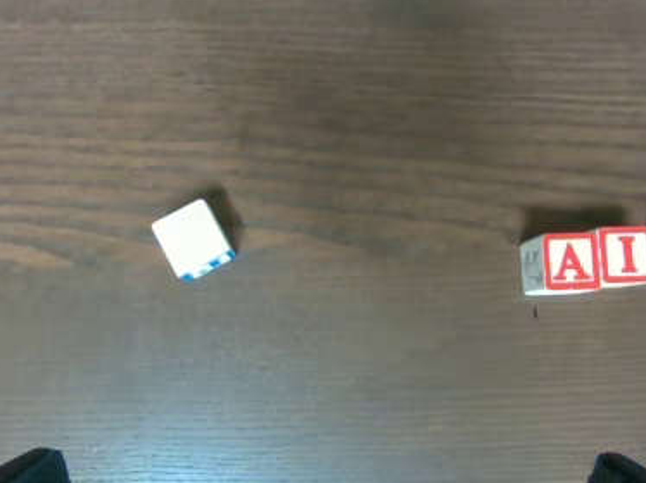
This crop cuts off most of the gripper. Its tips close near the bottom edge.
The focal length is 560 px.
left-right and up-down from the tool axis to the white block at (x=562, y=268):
12.4 cm to the right; 4.8 cm down.
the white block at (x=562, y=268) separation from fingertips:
23.4 cm.
